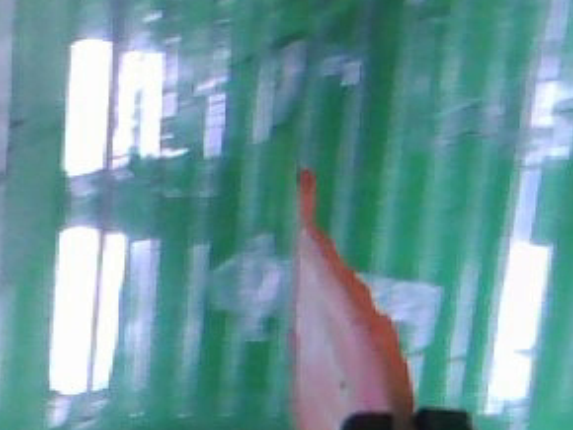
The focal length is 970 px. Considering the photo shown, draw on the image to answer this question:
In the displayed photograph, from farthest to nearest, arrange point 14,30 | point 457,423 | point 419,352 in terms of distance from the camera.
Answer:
point 419,352
point 14,30
point 457,423

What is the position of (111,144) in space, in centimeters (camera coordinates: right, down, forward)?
(-3.9, -1.6, 22.5)

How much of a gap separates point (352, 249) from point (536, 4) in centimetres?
7.2

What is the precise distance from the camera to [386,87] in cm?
22.6

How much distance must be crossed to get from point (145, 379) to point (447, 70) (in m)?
0.102

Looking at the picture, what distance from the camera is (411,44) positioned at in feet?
0.738

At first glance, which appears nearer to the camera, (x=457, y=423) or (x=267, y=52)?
(x=457, y=423)

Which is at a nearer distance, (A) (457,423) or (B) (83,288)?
(A) (457,423)

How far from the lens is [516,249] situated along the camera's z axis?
0.236m

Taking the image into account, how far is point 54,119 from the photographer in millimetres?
223

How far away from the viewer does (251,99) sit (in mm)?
225

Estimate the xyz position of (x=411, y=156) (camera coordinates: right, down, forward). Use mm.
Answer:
(30, -14, 230)

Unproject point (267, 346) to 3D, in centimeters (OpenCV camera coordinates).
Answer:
(-0.4, 3.2, 23.7)

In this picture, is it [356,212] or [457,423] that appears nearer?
[457,423]

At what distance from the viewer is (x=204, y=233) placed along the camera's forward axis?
0.230 meters

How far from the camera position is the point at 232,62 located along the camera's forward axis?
0.732 feet

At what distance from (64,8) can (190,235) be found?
2.22 inches

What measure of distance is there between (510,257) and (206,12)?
0.305 ft

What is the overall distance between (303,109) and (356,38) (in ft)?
0.067

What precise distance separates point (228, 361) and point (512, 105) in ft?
0.302

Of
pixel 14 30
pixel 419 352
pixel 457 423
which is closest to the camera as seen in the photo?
pixel 457 423

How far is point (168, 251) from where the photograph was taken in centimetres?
23.0

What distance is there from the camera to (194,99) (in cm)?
22.4
